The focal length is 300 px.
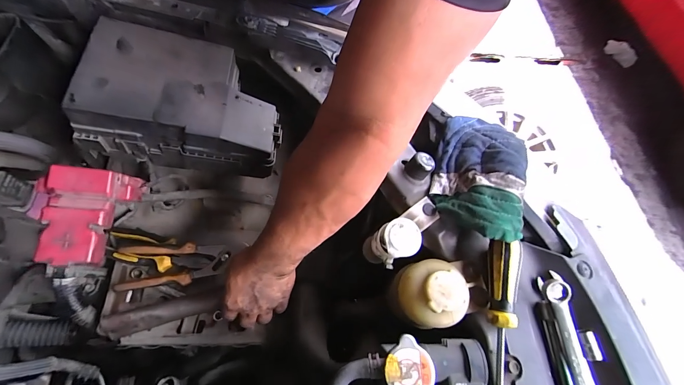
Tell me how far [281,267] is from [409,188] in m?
0.187

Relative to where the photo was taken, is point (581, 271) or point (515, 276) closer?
point (515, 276)

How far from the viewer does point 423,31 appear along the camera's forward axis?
0.635 ft

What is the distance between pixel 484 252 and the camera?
376 mm

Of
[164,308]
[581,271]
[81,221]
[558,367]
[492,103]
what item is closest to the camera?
[81,221]

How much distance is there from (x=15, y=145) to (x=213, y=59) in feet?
0.914

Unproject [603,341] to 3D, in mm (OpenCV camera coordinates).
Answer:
(292, 166, 332)

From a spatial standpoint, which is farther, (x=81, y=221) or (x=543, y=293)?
(x=543, y=293)

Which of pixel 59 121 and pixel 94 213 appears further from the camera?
pixel 59 121

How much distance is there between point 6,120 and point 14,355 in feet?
1.449

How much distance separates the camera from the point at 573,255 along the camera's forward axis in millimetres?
374

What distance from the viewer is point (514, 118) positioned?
1489 mm

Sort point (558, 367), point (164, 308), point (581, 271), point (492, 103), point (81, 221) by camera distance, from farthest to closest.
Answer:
point (492, 103), point (164, 308), point (581, 271), point (558, 367), point (81, 221)

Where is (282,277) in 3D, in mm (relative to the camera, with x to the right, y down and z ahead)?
(-78, 112, 390)

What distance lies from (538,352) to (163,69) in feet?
1.768

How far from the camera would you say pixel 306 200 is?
0.304m

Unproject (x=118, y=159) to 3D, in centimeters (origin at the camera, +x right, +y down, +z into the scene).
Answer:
(-34.8, -5.1, 46.5)

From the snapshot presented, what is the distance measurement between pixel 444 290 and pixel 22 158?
576 millimetres

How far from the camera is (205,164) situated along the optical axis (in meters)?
0.488

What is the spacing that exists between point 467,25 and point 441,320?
0.274 meters

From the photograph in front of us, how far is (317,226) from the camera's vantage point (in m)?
0.323

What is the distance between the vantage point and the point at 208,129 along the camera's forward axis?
34.0 centimetres

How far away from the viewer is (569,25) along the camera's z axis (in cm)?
204.3
